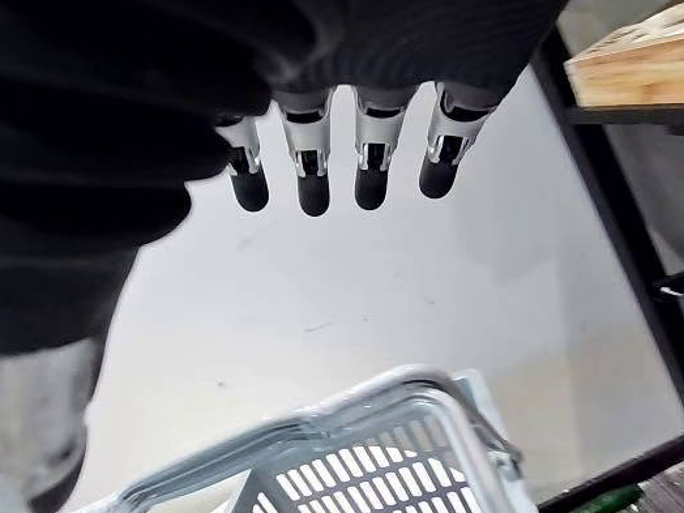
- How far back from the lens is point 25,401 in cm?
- 9.4 cm
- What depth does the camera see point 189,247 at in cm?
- 57.0 cm
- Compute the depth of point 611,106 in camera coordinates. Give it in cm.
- 48.6 cm
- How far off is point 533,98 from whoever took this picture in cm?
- 55.9 cm
